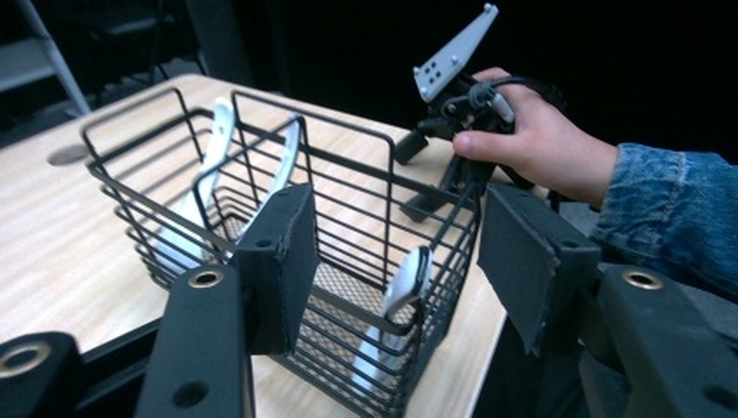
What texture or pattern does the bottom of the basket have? A mesh pattern
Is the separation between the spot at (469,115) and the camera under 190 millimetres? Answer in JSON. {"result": false}
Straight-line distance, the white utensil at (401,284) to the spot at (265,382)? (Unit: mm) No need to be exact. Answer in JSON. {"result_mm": 173}
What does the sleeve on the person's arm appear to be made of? Blue denim
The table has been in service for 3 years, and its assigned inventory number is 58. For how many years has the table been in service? The table has been in service for 3 years.
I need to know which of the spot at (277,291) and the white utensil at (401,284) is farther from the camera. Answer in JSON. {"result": "white utensil at (401,284)"}
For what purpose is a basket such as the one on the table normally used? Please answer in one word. Storage
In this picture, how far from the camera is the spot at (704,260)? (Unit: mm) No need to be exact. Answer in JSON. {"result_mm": 265}
